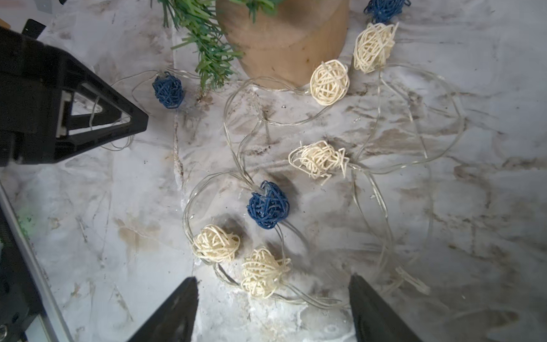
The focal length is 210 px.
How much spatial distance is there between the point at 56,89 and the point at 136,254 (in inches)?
5.56

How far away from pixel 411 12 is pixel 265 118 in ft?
0.499

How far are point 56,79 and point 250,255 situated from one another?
0.162 m

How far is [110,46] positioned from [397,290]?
0.398m

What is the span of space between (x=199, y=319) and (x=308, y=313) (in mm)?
89

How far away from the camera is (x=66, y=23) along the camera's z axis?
0.314 meters

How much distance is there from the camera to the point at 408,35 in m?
0.176

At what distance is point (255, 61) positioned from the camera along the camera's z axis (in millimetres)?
171

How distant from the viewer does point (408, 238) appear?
0.482 ft

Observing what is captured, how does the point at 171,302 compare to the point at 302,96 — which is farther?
the point at 302,96

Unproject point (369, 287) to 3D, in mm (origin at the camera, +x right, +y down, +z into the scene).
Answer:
(38, 43, 84)

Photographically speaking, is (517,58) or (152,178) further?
(152,178)

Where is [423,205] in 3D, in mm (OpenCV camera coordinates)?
(106, 22, 149)

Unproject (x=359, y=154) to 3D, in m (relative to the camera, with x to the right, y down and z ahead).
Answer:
(0.068, -0.013, 0.167)

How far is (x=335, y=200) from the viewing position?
0.165m

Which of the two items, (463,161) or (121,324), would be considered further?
(121,324)

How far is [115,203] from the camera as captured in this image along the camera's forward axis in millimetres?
219

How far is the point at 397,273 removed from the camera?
0.145m

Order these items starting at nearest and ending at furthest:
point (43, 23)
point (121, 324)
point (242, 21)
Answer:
point (242, 21) → point (121, 324) → point (43, 23)

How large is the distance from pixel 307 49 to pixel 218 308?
20.0 centimetres

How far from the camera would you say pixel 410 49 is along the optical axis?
0.569 feet

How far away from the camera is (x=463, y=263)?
13.7cm

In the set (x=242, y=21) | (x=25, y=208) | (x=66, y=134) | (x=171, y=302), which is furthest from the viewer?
(x=25, y=208)
